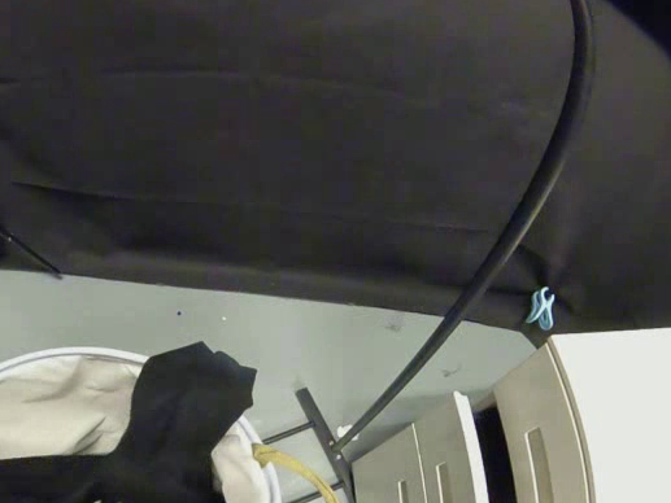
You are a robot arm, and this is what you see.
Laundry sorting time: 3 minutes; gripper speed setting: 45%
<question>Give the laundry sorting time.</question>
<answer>3 minutes</answer>
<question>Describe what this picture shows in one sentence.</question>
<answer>A tilted indoor view shows a large black sheet held by a light blue clip, a round hamper with black and pale fabric, a curved black pole or cable, and a set of drawers on a grey floor.</answer>
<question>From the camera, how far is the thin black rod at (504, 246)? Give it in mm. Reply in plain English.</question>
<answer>About 403 millimeters.</answer>
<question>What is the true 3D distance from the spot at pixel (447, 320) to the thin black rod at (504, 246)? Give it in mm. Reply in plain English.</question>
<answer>Approximately 143 millimeters.</answer>
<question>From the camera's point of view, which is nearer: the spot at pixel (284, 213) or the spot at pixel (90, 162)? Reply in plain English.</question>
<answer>Looks like the spot at pixel (90, 162).</answer>
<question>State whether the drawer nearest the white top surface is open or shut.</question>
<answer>Partly open</answer>
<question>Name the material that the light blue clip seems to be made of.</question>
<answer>Plastic</answer>
